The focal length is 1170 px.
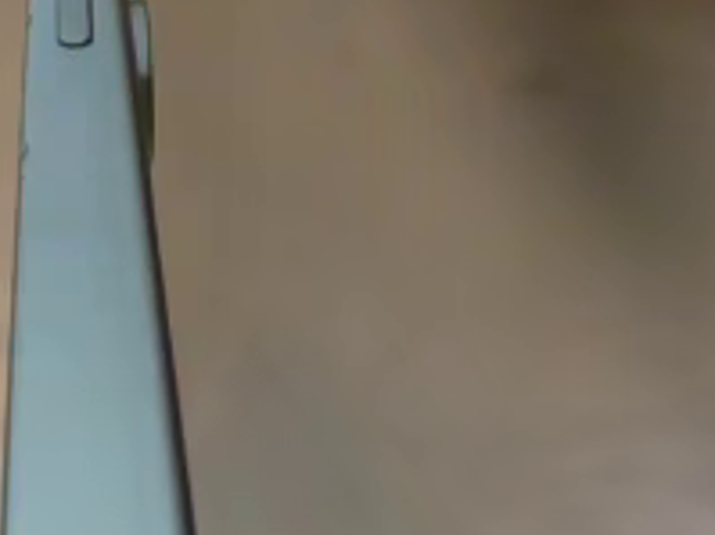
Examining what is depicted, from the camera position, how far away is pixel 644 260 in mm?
197

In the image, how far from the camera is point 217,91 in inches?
12.28

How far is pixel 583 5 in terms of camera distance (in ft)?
0.671

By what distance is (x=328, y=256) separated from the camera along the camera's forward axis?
27.0cm

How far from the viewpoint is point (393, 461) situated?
0.252m

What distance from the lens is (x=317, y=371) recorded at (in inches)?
10.86

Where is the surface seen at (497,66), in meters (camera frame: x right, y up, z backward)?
(0.024, 0.036, -0.222)

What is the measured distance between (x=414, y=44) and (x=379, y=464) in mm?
88

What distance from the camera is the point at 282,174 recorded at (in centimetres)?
28.5

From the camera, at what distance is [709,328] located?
187 mm

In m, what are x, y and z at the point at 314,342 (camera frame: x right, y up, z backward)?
(-0.011, -0.017, -0.275)

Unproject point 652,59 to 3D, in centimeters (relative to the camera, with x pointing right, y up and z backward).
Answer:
(4.3, 3.2, -19.4)

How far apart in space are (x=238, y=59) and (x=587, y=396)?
136mm

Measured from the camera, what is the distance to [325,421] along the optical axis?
0.898 feet
